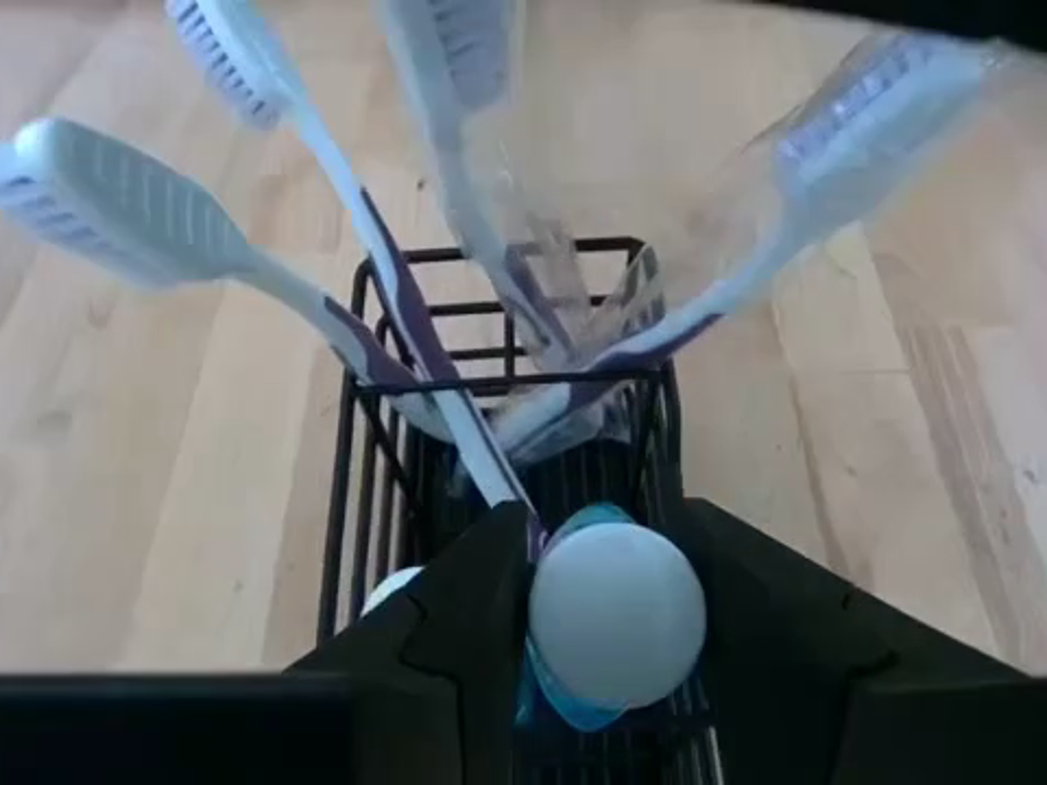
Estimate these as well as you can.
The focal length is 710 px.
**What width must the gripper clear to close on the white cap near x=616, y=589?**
Best guess: 2 centimeters.

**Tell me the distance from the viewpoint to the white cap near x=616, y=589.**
Close to 9 centimeters.

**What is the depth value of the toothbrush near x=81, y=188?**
Close to 8 centimeters.

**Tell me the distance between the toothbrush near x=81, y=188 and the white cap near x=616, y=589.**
I get 8 centimeters.

